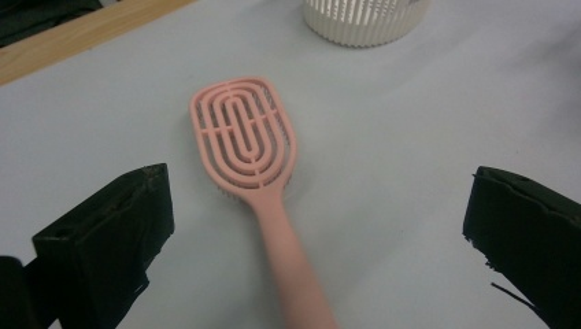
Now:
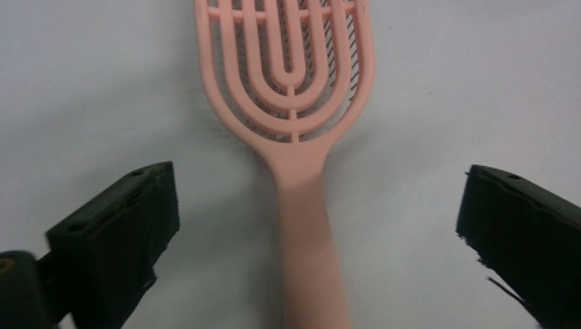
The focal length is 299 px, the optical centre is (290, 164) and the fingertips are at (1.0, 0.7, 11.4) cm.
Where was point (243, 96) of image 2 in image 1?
[226, 168]
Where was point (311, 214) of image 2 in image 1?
[279, 225]
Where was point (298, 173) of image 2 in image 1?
[266, 204]
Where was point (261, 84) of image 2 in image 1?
[235, 160]
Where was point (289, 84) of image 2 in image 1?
[251, 156]
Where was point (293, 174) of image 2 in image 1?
[264, 205]
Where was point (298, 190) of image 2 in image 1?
[268, 213]
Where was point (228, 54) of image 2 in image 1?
[214, 149]
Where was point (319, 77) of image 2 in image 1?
[267, 150]
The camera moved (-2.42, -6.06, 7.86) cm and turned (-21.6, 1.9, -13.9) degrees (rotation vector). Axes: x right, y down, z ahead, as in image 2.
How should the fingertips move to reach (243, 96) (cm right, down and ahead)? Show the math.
Match in image 1: (226, 168)
Lens distortion: small
Corrected for the turn = (226, 168) rotated by (21.6, -1.9, 13.9) degrees = (225, 32)
Shift in y = 32 - 96 = -64 px
Pixels from centre = 32 - 164 = -132 px
Depth = (focal length · move down - pixels from centre · move ahead) / shift = (299 · (-6.06) - (-132) · 7.86) / (-64) = (-1811.94 - (-1037.52)) / (-64) = -774.42 / (-64) = 12.1 cm
Right of the camera = (x - centre x) · depth / focal length = (243 - 290) · 12.1 / 299 = -1.9 cm
Down from the camera = (y - centre y) · depth / focal length = (96 - 164) · 12.1 / 299 = -2.8 cm
From the fingertips = (right, down, depth) - fingertips = (-1.9, -2.8, 12.1) - (1.0, 0.7, 11.4) = (-2.9, -3.5, 0.7) cm
Would closing now pinch that exact spot? no
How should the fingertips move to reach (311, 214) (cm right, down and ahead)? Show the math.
Match in image 1: (279, 225)
Lens distortion: small
Corrected for the turn = (279, 225) rotated by (21.6, -1.9, 13.9) degrees = (269, 106)
Shift in y = 106 - 214 = -108 px
Pixels from centre = 106 - 164 = -58 px
Depth = (focal length · move down - pixels from centre · move ahead) / shift = (299 · (-6.06) - (-58) · 7.86) / (-108) = (-1811.94 - (-455.88)) / (-108) = -1356.06 / (-108) = 12.6 cm
Right of the camera = (x - centre x) · depth / focal length = (311 - 290) · 12.6 / 299 = 0.9 cm
Down from the camera = (y - centre y) · depth / focal length = (214 - 164) · 12.6 / 299 = 2.1 cm
From the fingertips = (right, down, depth) - fingertips = (0.9, 2.1, 12.6) - (1.0, 0.7, 11.4) = (-0.1, 1.4, 1.2) cm
Would closing now pinch that exact spot? maybe
